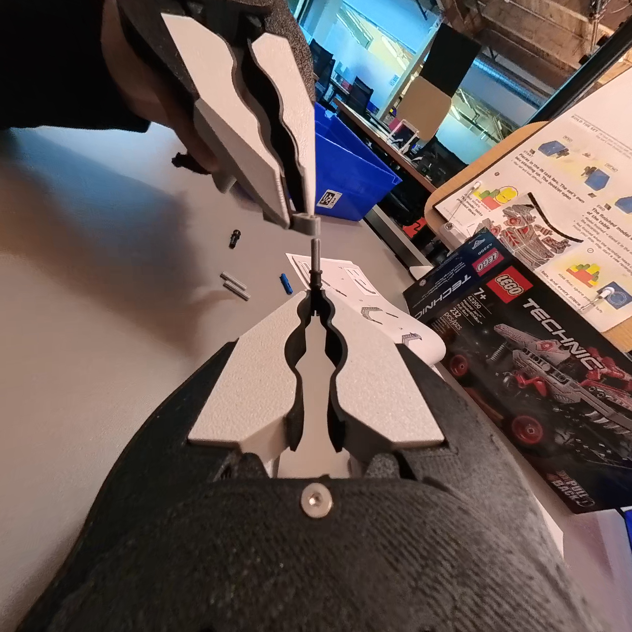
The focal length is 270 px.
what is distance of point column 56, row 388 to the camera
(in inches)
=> 4.7 inches from the camera.
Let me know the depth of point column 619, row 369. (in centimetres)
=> The depth is 24.9 centimetres.
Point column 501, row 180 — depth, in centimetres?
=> Its depth is about 41.8 centimetres.
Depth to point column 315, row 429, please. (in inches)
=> Somewhere near 7.1 inches.
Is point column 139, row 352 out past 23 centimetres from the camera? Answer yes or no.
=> no
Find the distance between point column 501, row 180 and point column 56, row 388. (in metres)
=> Around 0.563 metres, point to point.
